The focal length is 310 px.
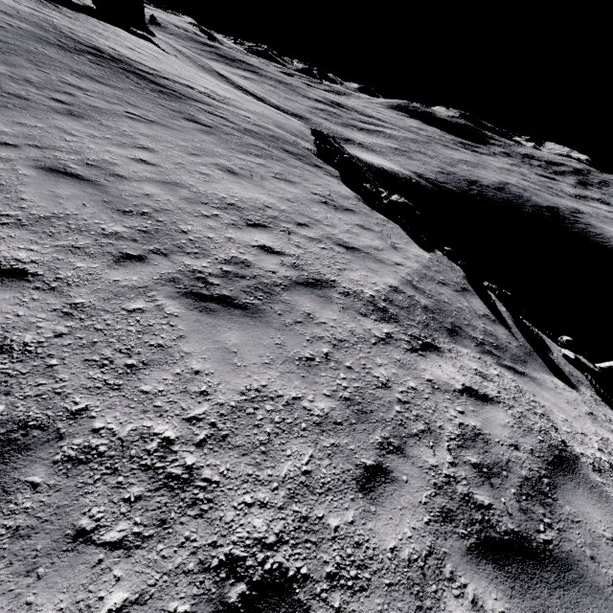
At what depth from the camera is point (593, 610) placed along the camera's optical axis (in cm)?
258

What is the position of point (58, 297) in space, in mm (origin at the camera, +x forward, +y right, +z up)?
(3418, -2761, 101)

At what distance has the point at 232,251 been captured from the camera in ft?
17.4

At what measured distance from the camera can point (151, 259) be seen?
14.6ft

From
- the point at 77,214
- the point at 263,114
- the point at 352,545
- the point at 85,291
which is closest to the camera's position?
the point at 352,545

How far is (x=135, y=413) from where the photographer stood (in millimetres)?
2689

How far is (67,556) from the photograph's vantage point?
6.22 ft

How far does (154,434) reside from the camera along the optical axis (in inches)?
102

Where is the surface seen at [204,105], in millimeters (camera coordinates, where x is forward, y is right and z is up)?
(14883, -4953, 9744)

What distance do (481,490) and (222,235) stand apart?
17.2 feet

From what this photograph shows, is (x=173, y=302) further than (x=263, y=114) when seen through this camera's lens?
No

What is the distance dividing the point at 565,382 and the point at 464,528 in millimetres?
6222

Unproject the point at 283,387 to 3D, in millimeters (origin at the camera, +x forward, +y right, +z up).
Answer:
(3387, -249, -894)

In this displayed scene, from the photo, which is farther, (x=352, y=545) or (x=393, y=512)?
(x=393, y=512)

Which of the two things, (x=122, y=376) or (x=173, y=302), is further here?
(x=173, y=302)

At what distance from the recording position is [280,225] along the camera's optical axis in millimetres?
6926

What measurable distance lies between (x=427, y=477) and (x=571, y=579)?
1.39 metres

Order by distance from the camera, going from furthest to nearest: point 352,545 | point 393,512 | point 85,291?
point 85,291 > point 393,512 > point 352,545

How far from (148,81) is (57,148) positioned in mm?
11401

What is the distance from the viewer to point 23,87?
837 centimetres

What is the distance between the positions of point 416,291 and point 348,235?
2389 millimetres

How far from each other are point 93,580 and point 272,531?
1.13 m

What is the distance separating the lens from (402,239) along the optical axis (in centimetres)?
930
